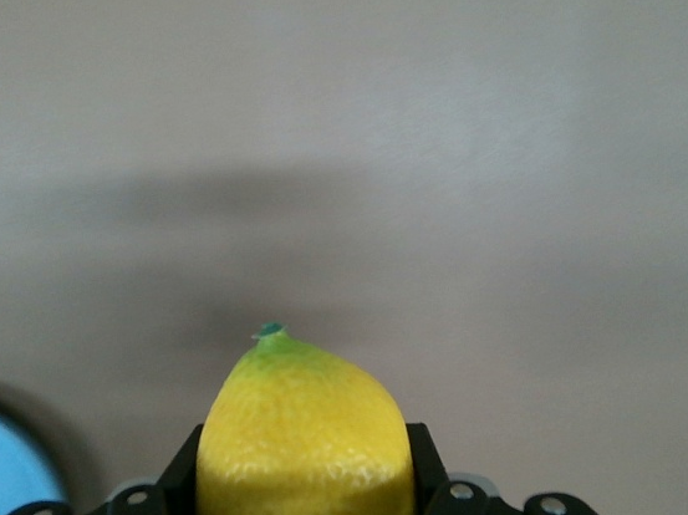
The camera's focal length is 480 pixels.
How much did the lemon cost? I can't tell the lemon's price from the photo.
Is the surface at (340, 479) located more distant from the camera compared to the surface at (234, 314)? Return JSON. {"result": false}
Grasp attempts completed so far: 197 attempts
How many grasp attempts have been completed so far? 197 attempts
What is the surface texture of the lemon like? Its surface is dimpled and slightly bumpy.
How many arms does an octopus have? Eight arms
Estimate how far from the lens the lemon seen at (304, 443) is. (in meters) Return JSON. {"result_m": 0.114}
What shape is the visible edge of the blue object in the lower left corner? Its visible edge is curved, like part of a circle.
